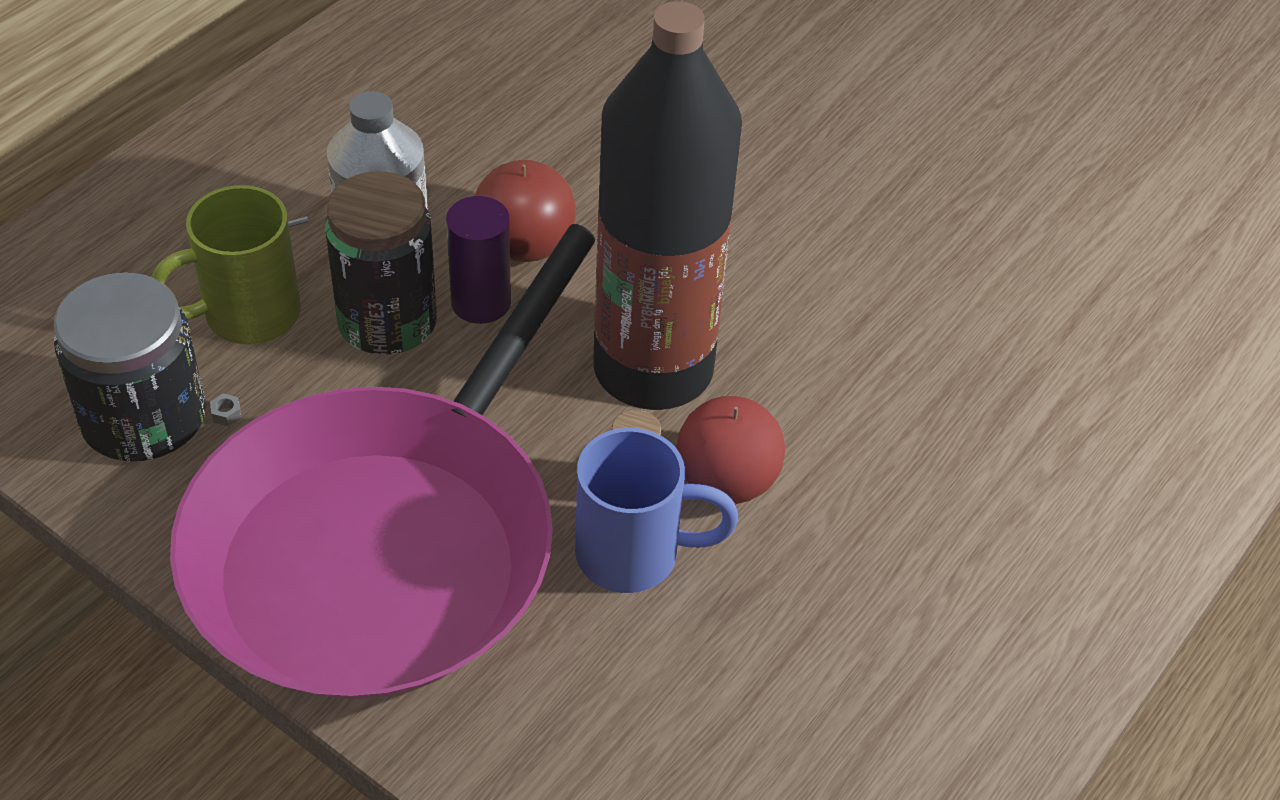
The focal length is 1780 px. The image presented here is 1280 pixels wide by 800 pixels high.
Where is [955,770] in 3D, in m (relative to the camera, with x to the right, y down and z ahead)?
(0.193, 0.226, 1.086)

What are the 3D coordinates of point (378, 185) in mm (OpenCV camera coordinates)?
(-180, -147, 1220)

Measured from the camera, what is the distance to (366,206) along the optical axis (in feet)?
3.96

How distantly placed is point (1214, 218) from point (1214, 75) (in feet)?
0.59

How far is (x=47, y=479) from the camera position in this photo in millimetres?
1198

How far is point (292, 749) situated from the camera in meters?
1.86

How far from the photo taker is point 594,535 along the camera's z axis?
112.4 centimetres

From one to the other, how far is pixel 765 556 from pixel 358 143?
16.01 inches

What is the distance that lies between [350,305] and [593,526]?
25.9cm

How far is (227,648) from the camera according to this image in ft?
3.53

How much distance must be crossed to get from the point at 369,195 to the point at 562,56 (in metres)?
0.35

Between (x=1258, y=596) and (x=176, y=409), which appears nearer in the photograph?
(x=176, y=409)

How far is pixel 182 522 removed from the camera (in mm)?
1128

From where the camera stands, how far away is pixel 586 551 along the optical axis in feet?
3.76

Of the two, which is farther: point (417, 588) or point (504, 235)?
point (504, 235)

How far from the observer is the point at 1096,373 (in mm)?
1300

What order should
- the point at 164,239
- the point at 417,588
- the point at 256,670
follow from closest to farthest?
the point at 256,670 < the point at 417,588 < the point at 164,239

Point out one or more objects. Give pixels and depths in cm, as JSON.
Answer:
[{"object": "jar", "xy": [381, 262], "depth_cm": 120.3}, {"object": "bottle", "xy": [664, 218], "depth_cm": 111.6}]
